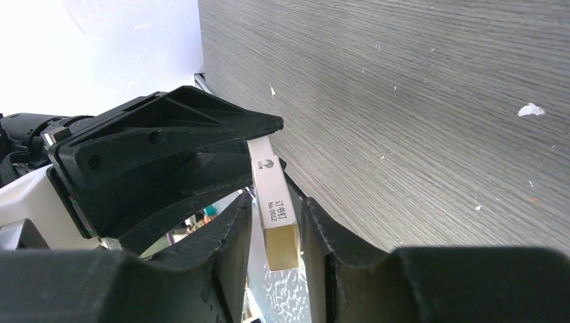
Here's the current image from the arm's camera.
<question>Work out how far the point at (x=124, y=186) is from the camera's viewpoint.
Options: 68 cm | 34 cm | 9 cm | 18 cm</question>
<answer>18 cm</answer>
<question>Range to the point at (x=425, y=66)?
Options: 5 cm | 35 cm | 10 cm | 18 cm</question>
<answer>18 cm</answer>
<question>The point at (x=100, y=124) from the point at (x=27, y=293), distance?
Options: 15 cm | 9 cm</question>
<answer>15 cm</answer>
